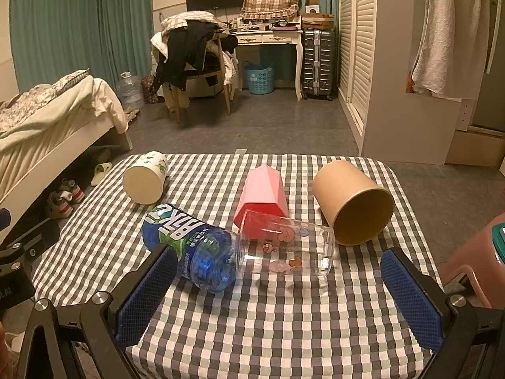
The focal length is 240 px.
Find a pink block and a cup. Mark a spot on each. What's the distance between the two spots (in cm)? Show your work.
Pink block: at (263, 191), depth ≈ 29.1 cm
Cup: at (358, 209), depth ≈ 31.9 cm
Difference in the image plane ≈ 12.9 cm
Depth difference = 31.9 - 29.1 = 2.8 cm
Total distance = sqrt(difference in the image plane^2 + depth difference^2) = sqrt(12.9^2 + 2.8^2) = 13.2 cm
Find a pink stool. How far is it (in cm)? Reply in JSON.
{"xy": [481, 256], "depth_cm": 33.3}
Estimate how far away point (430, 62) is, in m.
0.987
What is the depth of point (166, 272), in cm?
9.4
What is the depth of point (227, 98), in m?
1.954
